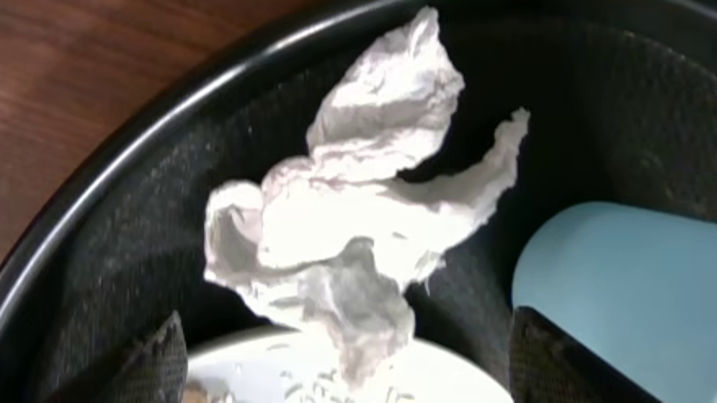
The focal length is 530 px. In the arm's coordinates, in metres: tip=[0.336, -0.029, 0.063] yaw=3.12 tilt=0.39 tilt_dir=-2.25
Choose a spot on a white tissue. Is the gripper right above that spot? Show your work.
White tissue: at (322, 239)
Spot straight below the gripper: (299, 240)
Offset right in the image ~ 0.007 m
Offset up in the image ~ -0.001 m
Image right, in the arm's axes = (cos(yaw), sin(yaw)) = (cos(3.12), sin(3.12)) = (-1.000, 0.022)
Image up, in the arm's axes = (-sin(yaw), cos(yaw)) = (-0.022, -1.000)
Move = offset right * image right + offset up * image up = 0.007 * (-1.000, 0.022) + (-0.001) * (-0.022, -1.000) = (-0.007, 0.001) m
Goal = tip + move = (0.336, -0.029) + (-0.007, 0.001) = (0.329, -0.028) m
Distance to move = sqrt((-0.007)**2 + 0.001**2) = 0.007 m
Lined up (within 0.02 m)? 0.007 < 0.02, so yes
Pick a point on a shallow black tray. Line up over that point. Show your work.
Shallow black tray: at (696, 123)
Spot straight below the gripper: (299, 240)
Offset right in the image ~ 0.152 m
Offset up in the image ~ 0.029 m
Image right, in the arm's axes = (cos(yaw), sin(yaw)) = (cos(3.12), sin(3.12)) = (-1.000, 0.022)
Image up, in the arm's axes = (-sin(yaw), cos(yaw)) = (-0.022, -1.000)
Move = offset right * image right + offset up * image up = 0.152 * (-1.000, 0.022) + 0.029 * (-0.022, -1.000) = (-0.153, -0.026) m
Goal = tip + move = (0.336, -0.029) + (-0.153, -0.026) = (0.183, -0.055) m
Distance to move = sqrt((-0.153)**2 + (-0.026)**2) = 0.155 m
Already lined up (within 0.02 m)? 0.155 >= 0.02, so no
